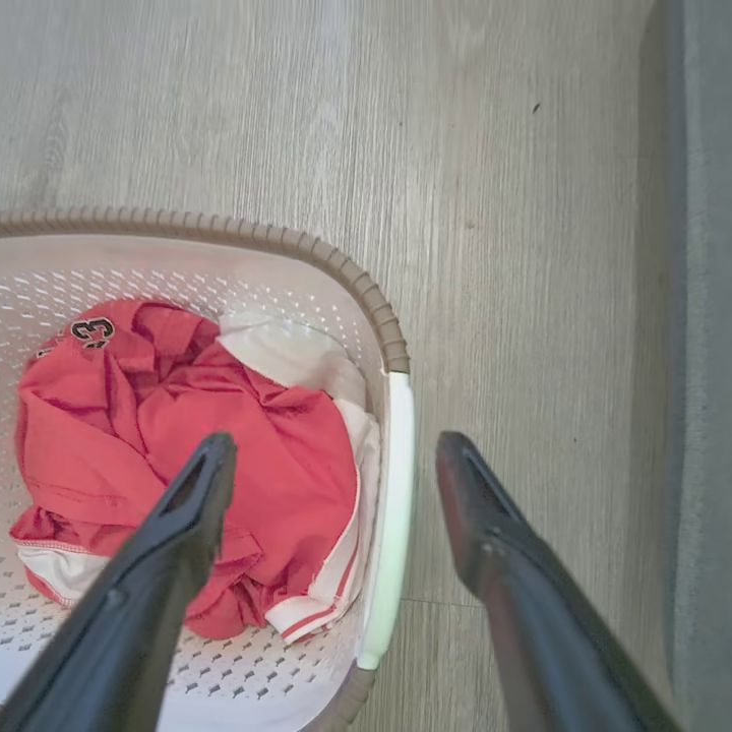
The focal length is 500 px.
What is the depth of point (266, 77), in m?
0.433
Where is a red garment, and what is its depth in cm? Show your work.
Position in the image: (134, 387)
Endpoints: (19, 386), (335, 541)
Span in pixels = sqrt((335 - 19)^2 + (541 - 386)^2) = 352 px
Real span ≈ 21.6 cm
Depth = focal length * real span / span in pixels = 500 * 21.6 / 352 = 30.7 cm
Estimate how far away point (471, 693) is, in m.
0.329
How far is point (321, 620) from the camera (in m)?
0.278
